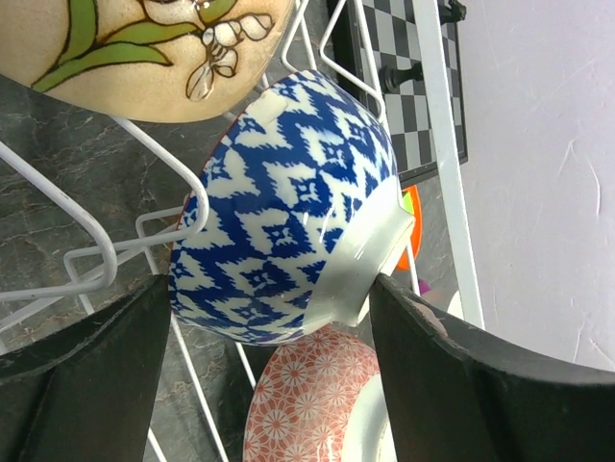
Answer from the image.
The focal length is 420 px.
Can you tell if pixel <40, 439> is closer to the camera than pixel <160, 293>? Return a boolean.
true

In this picture, how far from the camera is pixel <527, 343>? [cm]
about 61.8 cm

Please tell me the depth of pixel <18, 207> as seen from the camera. [cm]
about 14.7 cm

What is the distance between pixel <416, 360> and pixel <527, 343>, measured point to point? [cm]
about 60.4 cm

